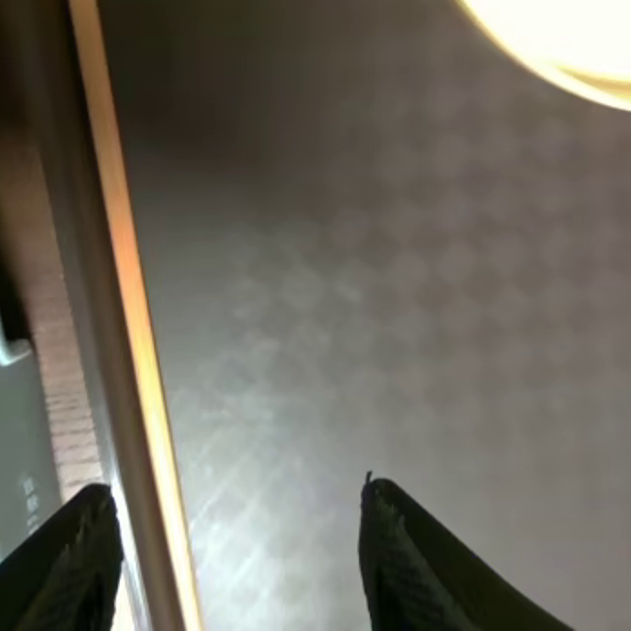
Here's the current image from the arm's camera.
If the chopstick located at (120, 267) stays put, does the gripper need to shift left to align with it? Yes.
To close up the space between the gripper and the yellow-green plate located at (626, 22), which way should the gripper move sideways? Right.
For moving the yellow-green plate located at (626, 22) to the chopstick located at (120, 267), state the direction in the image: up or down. Down.
